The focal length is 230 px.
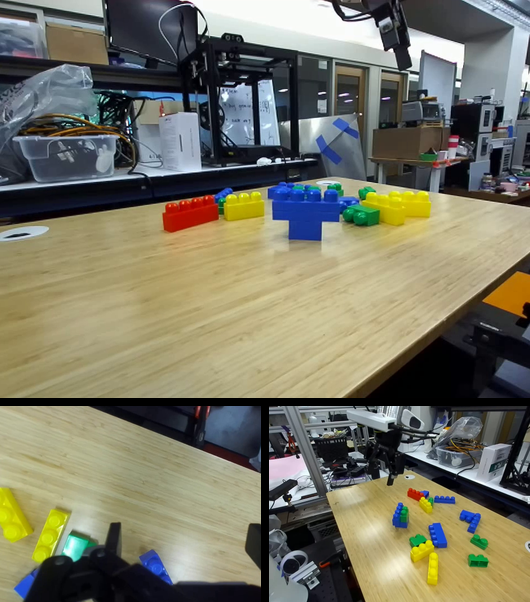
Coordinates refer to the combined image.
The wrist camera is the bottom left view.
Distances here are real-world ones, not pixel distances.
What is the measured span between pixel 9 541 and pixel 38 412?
9.63 inches

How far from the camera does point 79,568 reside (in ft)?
0.372

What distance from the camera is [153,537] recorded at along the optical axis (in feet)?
1.570

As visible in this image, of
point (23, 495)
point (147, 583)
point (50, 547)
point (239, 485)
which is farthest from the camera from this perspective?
point (239, 485)

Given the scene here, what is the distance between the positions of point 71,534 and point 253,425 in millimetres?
492

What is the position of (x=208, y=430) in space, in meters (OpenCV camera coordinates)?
(0.182, -0.172, 0.533)

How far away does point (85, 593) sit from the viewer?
4.57 inches

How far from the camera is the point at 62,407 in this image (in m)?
0.440

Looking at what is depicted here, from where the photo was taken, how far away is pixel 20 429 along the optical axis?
0.433 metres

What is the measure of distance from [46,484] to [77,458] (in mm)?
76

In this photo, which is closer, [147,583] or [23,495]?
[147,583]

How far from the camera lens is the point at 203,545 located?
501mm

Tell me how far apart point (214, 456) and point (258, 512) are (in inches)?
6.61

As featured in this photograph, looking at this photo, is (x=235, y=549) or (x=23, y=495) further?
(x=235, y=549)

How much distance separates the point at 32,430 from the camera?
43.6 centimetres

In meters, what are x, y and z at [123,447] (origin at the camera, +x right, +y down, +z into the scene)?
(-0.014, -0.111, 0.457)

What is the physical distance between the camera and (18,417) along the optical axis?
431 mm
